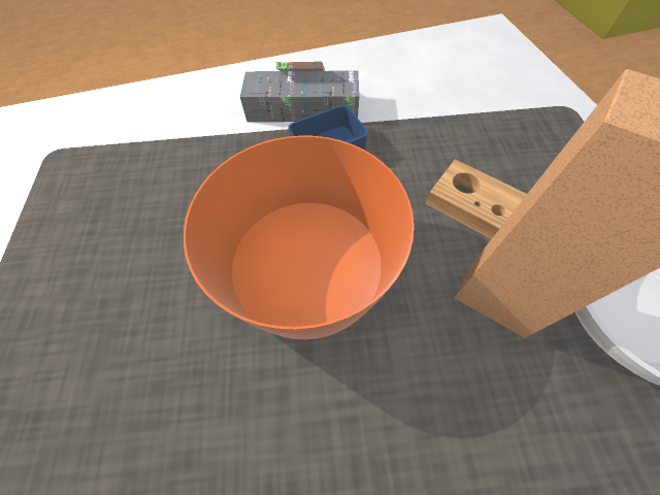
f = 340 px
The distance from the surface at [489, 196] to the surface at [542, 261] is 12.5cm.
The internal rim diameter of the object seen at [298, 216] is 14.6cm.
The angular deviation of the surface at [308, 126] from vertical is 0°.
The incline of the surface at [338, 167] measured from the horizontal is 81°.
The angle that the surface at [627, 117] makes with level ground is 0°.
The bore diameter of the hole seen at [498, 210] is 1.2cm.
